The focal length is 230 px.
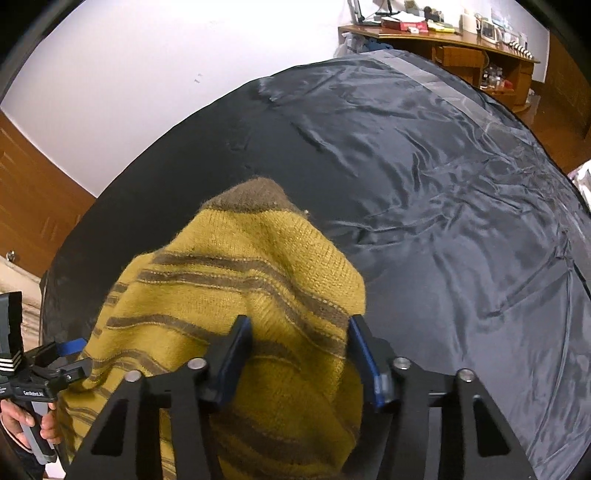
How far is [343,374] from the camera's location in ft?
0.267

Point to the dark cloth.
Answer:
(425, 207)

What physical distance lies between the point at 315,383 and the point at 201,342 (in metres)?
0.053

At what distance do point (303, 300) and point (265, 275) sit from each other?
21mm

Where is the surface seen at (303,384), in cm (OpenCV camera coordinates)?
(0.2, 5.2, 8.1)

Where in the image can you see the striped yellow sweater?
[236, 288]

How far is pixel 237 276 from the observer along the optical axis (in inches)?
4.14

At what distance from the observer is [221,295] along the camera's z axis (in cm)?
10.0

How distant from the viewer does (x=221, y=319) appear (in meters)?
0.095

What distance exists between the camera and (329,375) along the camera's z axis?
0.082m

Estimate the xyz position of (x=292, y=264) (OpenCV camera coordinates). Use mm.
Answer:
(-2, 4, 97)

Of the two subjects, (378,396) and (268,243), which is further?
(268,243)

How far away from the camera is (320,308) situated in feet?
0.293

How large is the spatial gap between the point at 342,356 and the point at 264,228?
6.6 centimetres

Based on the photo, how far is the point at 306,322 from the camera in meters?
0.090

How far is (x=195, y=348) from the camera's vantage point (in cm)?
9.0

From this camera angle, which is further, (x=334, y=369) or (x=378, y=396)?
(x=334, y=369)

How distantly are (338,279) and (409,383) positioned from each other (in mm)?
51
